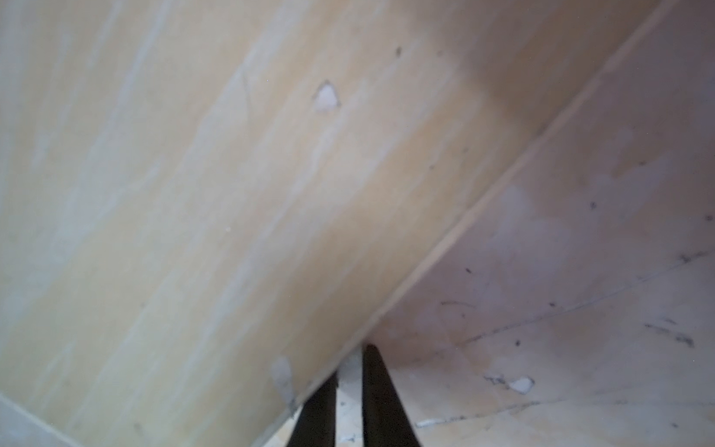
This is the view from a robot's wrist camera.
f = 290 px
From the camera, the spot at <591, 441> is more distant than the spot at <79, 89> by 1.8 inches.
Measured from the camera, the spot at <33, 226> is 2.8 inches away.
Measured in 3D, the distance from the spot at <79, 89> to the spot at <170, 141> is 0.9 inches.
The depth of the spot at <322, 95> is 2.4 inches.
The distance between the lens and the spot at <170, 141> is 2.5 inches.
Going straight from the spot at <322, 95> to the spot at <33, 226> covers 3.2 inches.
